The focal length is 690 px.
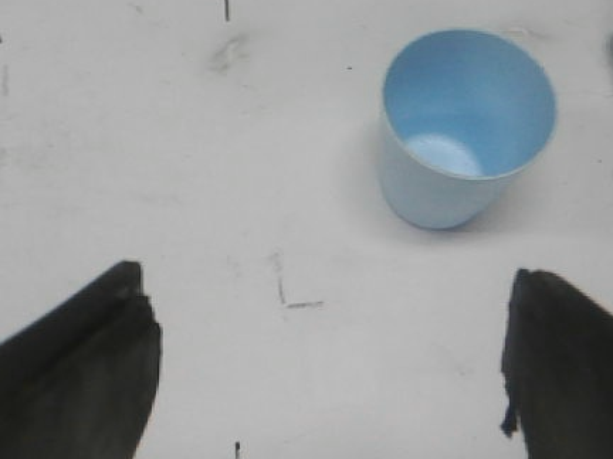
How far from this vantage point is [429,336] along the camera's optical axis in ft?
1.09

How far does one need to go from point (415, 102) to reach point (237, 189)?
0.10 metres

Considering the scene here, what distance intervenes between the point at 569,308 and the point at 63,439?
0.07 m

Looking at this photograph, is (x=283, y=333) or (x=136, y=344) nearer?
(x=136, y=344)

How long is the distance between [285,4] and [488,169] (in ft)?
0.51

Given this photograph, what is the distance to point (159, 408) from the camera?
31.9 centimetres

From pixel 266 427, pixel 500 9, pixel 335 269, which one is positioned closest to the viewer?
pixel 266 427

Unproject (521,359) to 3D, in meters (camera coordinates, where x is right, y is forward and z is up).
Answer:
(0.032, 0.105, -0.019)

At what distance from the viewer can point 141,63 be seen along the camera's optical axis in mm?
386

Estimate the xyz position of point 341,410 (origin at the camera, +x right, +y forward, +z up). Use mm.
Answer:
(16, 320, -80)

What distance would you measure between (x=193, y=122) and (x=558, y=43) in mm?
218

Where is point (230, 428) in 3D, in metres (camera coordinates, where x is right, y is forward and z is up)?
(-0.033, 0.317, -0.086)

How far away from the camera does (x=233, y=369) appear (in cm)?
32.6

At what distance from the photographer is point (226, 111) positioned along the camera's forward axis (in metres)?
0.38

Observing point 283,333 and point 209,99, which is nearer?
point 283,333

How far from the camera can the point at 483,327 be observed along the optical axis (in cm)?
33.5

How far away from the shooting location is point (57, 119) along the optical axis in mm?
372

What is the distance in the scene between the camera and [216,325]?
333mm

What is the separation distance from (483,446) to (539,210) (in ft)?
0.40

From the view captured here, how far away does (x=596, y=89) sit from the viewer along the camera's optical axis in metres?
0.39

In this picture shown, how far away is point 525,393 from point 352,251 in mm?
245

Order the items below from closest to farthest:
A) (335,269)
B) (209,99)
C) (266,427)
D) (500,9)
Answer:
(266,427)
(335,269)
(209,99)
(500,9)

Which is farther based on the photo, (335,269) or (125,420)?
(335,269)
